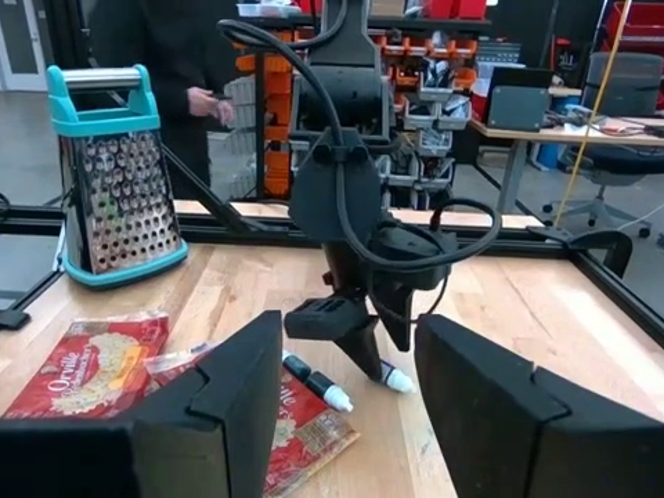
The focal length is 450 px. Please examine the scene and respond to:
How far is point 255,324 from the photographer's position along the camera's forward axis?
95mm

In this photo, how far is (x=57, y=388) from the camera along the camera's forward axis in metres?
0.37

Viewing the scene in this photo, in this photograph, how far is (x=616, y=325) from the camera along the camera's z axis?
54.3 cm

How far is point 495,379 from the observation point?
0.07m

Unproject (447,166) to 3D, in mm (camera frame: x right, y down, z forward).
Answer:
(606, -433, 2400)

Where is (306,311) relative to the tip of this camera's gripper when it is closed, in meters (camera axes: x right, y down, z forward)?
(-0.024, 0.030, 0.240)

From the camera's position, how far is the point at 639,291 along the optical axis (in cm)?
242.4

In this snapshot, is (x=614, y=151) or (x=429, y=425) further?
(x=614, y=151)

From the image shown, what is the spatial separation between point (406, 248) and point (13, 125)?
5.39 meters

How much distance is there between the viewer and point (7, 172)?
312.7 cm

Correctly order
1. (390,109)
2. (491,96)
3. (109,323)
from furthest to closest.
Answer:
(491,96) → (109,323) → (390,109)

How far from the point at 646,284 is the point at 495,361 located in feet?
9.64

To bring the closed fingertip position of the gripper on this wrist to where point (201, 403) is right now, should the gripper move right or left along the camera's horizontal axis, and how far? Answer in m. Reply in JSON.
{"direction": "left", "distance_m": 0.022}

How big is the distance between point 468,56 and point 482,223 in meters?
1.73

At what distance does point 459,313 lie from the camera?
55.0 centimetres

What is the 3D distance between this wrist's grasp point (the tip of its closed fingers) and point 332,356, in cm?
36.3

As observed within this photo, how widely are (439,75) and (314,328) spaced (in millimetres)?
2131

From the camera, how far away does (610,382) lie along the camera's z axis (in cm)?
44.8

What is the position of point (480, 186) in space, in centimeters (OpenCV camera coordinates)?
(113.5, -48.1, 350.0)

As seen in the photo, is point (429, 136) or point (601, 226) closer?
point (429, 136)

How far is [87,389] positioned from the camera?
1.224 ft

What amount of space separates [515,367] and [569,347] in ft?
1.60

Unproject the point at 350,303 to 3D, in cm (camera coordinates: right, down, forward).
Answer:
(1.4, 4.3, 35.4)

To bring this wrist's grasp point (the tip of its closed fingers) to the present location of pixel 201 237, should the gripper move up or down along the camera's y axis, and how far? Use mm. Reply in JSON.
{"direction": "up", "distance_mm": 38}

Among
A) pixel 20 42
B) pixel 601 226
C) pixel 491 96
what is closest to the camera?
pixel 491 96

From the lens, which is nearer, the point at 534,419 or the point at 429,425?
the point at 534,419

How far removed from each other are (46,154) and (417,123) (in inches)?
123.25
